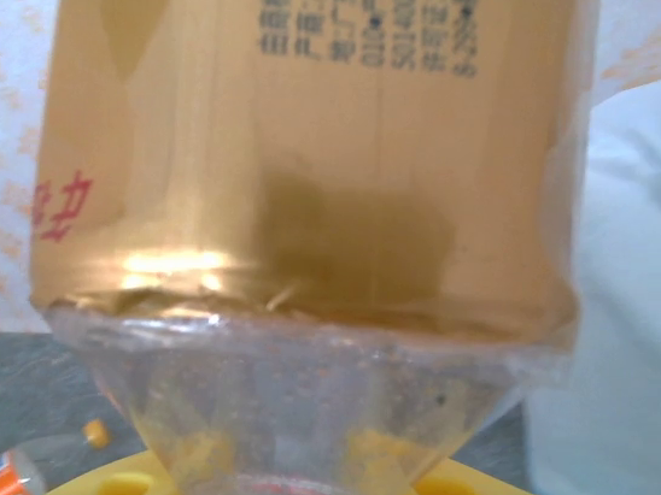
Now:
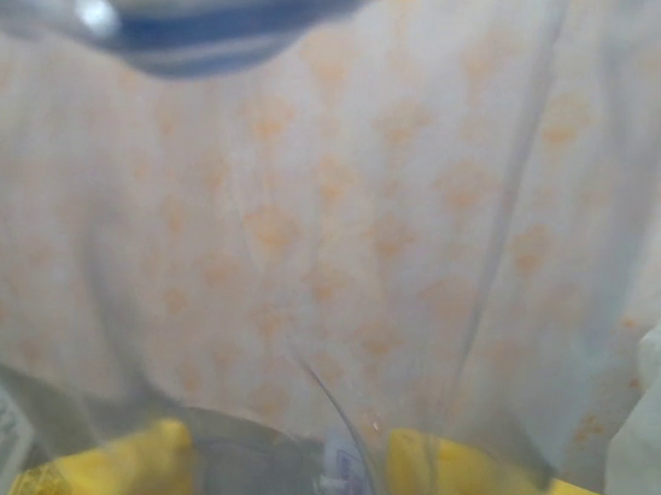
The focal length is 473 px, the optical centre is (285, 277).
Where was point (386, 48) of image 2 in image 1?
out of view
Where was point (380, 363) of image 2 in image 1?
hidden
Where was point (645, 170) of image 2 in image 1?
out of view
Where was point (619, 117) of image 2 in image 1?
out of view
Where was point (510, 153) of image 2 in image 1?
out of view
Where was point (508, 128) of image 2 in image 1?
out of view
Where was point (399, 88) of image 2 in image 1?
out of view
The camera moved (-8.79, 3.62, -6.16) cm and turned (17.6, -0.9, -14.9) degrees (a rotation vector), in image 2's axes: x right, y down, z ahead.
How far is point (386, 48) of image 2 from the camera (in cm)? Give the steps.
In image 1: out of view, so can't triangulate
Depth by eye ≈ 46.3 cm
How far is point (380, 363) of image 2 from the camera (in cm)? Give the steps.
In image 1: hidden, so can't triangulate
Depth by eye ≈ 56.6 cm
